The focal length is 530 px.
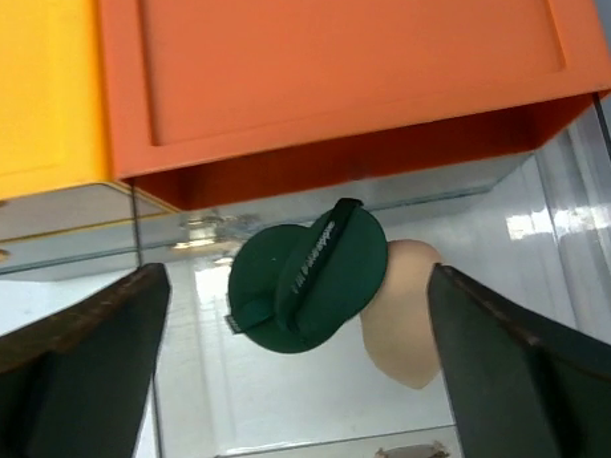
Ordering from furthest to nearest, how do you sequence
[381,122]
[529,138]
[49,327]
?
[529,138], [381,122], [49,327]

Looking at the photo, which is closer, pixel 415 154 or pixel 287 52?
pixel 287 52

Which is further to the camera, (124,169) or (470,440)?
(124,169)

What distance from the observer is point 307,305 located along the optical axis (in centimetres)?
19.6

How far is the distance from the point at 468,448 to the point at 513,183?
12.03 inches

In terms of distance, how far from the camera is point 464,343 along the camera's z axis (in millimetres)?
115

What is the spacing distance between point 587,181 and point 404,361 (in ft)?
0.849

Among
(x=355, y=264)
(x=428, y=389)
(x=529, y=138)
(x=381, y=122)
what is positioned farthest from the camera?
(x=428, y=389)

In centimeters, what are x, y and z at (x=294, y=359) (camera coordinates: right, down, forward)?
(-0.8, 9.3, 38.3)

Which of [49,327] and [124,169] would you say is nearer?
[49,327]

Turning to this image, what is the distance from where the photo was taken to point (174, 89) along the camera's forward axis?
0.561 feet

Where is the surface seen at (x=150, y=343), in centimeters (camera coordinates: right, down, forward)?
(-3.9, 2.9, 13.3)

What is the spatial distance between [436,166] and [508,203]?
0.177 meters

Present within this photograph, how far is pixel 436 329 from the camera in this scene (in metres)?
0.140

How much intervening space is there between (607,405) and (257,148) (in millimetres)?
124

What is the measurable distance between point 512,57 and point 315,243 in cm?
9.2

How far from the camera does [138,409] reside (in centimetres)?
12.4

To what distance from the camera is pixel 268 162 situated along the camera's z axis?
0.231m

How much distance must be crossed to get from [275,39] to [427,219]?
24.5 cm

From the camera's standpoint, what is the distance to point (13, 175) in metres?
0.171

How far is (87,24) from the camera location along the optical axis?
0.575 ft

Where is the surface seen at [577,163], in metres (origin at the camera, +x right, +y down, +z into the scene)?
(0.199, -0.048, 0.383)

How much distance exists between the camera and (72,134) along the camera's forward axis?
17.0 centimetres
